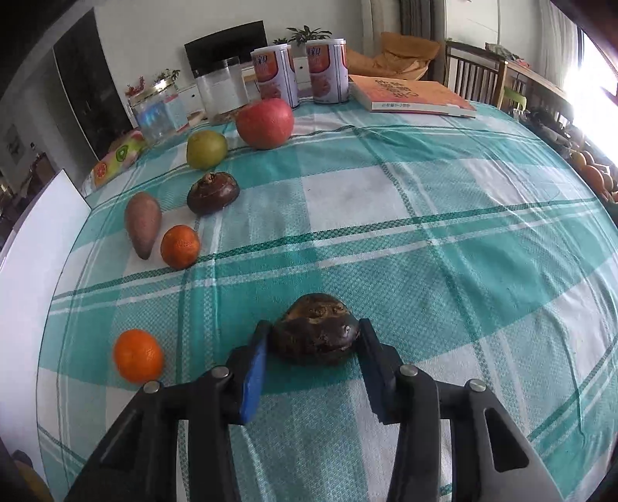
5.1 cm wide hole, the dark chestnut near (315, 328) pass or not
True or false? True
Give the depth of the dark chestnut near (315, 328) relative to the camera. 10.1 cm
